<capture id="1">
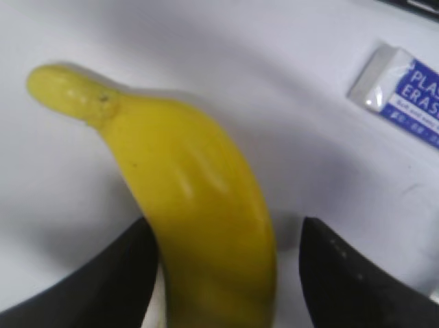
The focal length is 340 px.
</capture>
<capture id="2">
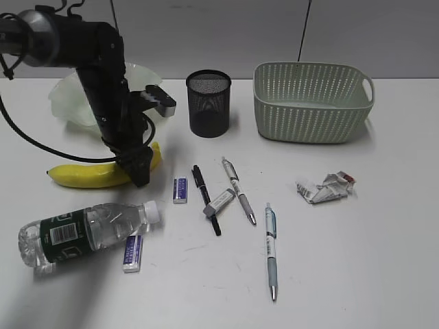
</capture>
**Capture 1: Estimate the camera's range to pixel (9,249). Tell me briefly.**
Roughly 113 millimeters.

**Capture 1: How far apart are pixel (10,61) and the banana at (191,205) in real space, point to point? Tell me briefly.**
Just about 66 millimeters.

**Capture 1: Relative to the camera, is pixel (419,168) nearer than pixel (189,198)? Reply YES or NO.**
NO

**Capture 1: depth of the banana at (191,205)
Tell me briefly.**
I'd say 100 millimeters.

